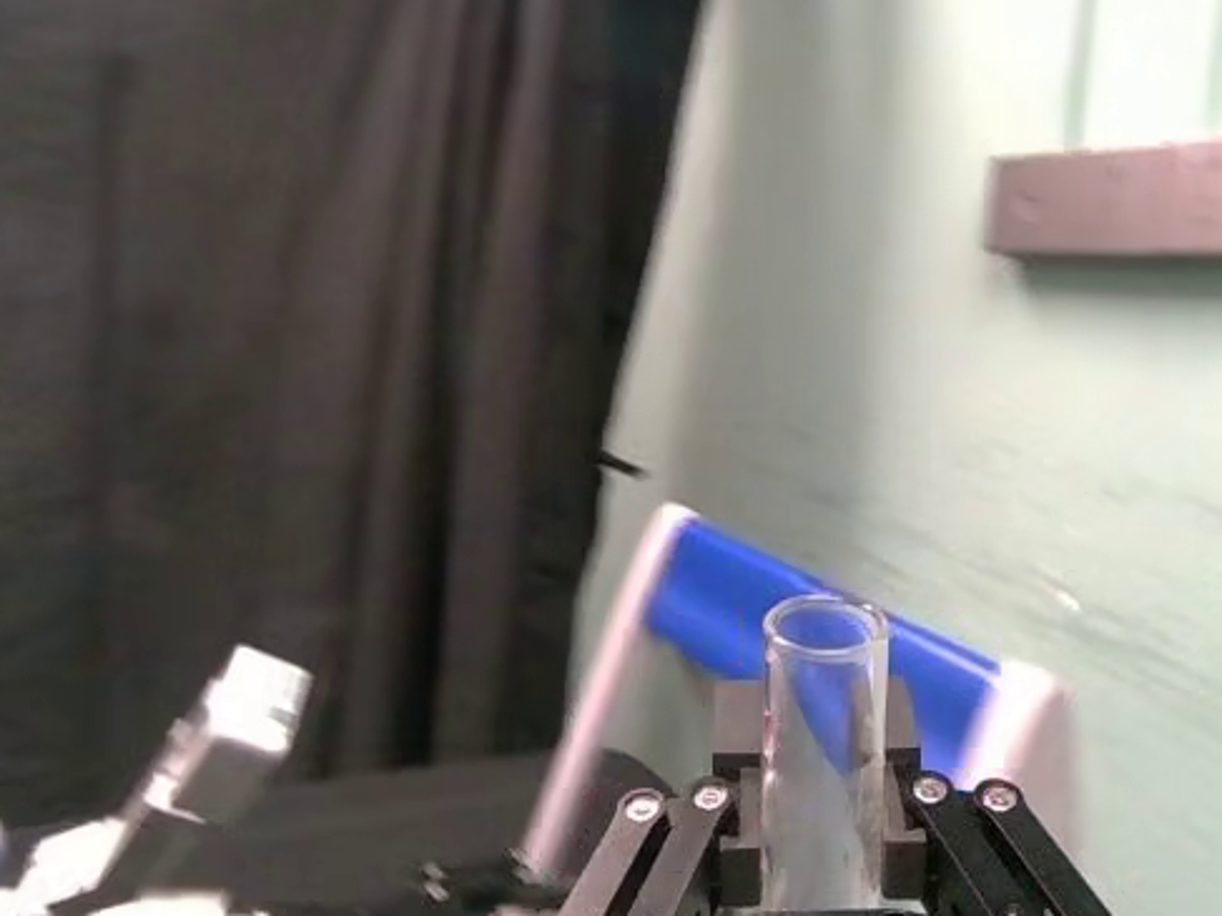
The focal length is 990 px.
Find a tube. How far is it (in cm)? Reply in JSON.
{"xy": [829, 774], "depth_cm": 14.0}
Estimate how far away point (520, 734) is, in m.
0.960
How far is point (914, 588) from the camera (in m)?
0.970
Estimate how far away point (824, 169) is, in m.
1.139
